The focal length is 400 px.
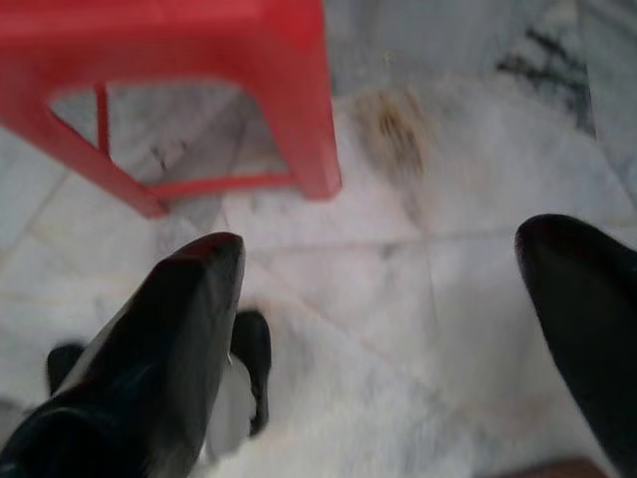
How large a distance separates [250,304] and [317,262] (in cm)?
12.6

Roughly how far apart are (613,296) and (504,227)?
0.65m

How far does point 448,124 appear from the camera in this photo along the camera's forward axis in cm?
67.9

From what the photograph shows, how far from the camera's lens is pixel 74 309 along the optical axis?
0.64 m

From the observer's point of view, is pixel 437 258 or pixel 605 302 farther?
pixel 437 258

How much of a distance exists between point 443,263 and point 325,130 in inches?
14.60

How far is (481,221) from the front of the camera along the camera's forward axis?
2.190ft

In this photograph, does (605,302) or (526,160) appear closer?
(605,302)

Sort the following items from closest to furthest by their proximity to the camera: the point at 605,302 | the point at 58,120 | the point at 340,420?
the point at 605,302
the point at 58,120
the point at 340,420

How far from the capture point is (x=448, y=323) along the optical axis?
0.65 metres

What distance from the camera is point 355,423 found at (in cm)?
63.4

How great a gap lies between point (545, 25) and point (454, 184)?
1.075 ft

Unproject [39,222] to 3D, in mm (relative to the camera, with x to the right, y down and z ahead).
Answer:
(-455, -19, 646)

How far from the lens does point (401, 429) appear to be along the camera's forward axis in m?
0.64

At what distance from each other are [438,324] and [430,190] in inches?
8.61

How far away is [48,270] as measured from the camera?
2.104 ft

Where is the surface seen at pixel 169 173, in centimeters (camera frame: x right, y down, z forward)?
(-24.7, -9.9, 65.7)

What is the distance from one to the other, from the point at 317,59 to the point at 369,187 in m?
0.42

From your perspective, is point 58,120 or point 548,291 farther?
point 58,120

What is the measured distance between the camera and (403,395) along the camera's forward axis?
639 millimetres

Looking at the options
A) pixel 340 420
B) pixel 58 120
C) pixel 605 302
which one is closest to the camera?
pixel 605 302

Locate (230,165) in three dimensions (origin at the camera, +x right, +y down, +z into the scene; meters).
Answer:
(-0.147, -0.112, 0.658)

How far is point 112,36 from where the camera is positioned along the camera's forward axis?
0.711 feet
